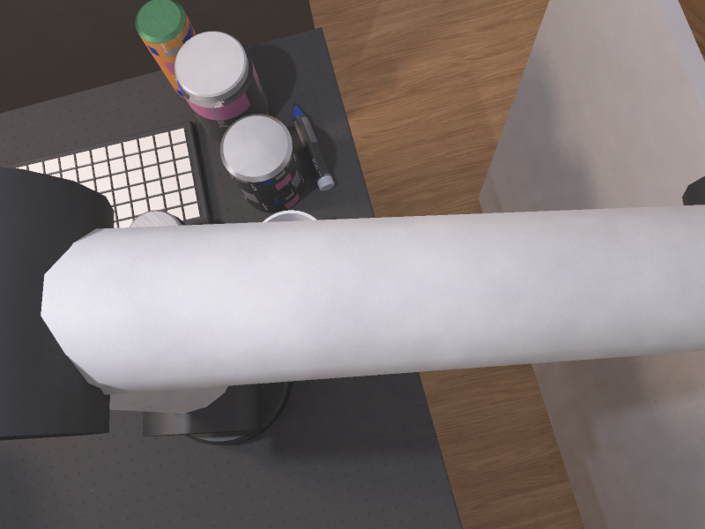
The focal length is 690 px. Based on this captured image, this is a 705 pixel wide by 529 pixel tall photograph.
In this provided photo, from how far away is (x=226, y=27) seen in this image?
50.21 inches

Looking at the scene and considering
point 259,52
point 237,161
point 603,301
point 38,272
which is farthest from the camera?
point 259,52

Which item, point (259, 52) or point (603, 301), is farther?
point (259, 52)

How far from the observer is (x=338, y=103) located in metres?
0.82

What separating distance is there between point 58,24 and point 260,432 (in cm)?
82.4

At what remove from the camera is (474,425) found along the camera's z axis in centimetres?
161.9

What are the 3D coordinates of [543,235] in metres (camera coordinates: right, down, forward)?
(0.097, -0.015, 0.350)

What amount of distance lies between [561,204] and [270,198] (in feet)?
1.87

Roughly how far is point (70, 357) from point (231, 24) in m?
1.08

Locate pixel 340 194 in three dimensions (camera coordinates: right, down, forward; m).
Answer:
(-0.014, -0.081, 0.792)

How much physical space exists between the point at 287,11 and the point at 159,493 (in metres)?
0.90

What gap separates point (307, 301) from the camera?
321 millimetres

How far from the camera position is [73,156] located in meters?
0.81

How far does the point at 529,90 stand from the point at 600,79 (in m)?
0.29

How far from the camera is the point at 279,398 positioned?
70.7 cm

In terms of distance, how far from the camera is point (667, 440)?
93.9 cm

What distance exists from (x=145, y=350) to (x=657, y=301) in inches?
9.94

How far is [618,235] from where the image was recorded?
0.35 meters

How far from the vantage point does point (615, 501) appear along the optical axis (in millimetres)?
1258

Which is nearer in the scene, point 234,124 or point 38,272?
point 38,272

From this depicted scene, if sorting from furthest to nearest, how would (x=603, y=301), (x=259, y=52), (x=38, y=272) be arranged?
(x=259, y=52), (x=603, y=301), (x=38, y=272)

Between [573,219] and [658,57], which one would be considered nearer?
[573,219]

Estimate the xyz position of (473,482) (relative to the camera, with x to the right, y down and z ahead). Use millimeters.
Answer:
(280, 504, 1590)
